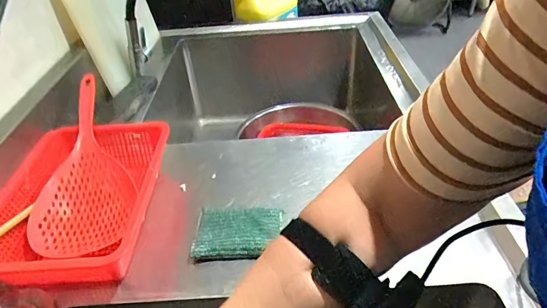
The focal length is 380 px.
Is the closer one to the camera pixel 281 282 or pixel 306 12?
pixel 281 282

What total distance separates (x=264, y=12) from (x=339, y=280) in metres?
1.24

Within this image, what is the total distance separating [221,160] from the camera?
63.2cm

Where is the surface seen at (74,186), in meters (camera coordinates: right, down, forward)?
(-0.292, 0.047, 0.550)

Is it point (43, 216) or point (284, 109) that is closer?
point (43, 216)

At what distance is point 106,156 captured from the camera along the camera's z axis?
1.921ft

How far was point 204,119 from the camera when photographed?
1.25 metres

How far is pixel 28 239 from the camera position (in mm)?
485

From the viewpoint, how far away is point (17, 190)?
509mm

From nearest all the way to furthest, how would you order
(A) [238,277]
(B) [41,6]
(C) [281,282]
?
(C) [281,282] → (A) [238,277] → (B) [41,6]

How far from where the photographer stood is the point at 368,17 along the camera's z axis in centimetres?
111.1

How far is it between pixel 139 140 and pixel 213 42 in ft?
2.08

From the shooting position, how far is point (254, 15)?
131.2 centimetres

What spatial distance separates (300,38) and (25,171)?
35.41 inches

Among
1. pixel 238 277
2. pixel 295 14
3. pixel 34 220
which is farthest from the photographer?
pixel 295 14

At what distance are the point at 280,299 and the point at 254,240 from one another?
0.20 metres

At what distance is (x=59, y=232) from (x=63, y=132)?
0.17 metres

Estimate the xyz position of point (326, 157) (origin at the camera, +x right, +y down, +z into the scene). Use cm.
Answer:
(8.9, 0.6, 63.4)

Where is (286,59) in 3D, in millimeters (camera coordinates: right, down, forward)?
(47, -336, 1334)

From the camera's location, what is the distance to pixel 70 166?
56.3 cm

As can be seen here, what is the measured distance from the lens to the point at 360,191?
0.29m

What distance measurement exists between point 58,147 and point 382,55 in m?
0.82

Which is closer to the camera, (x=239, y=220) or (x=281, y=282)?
(x=281, y=282)
